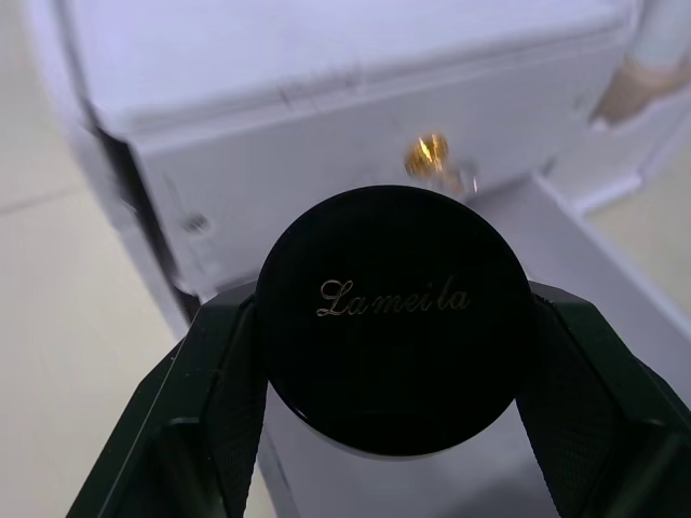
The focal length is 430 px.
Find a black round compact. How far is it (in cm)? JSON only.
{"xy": [396, 321], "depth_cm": 7.6}
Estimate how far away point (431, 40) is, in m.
0.124
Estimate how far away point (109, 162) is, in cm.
9.2
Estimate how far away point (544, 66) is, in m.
0.129
